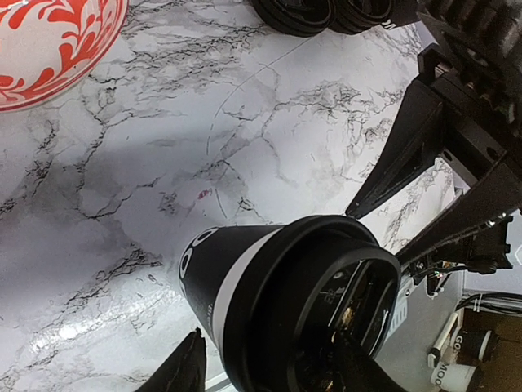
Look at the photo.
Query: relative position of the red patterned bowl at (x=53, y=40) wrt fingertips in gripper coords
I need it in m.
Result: 0.137m to the left, then 0.131m up, then 0.087m forward.
